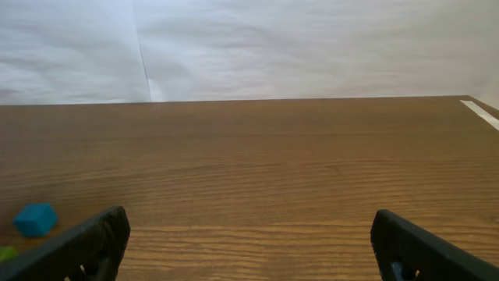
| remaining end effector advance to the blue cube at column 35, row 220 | 13.7 centimeters |
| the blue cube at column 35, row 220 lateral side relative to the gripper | left |
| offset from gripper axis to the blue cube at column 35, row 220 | left 24.8 centimeters / down 14.2 centimeters |
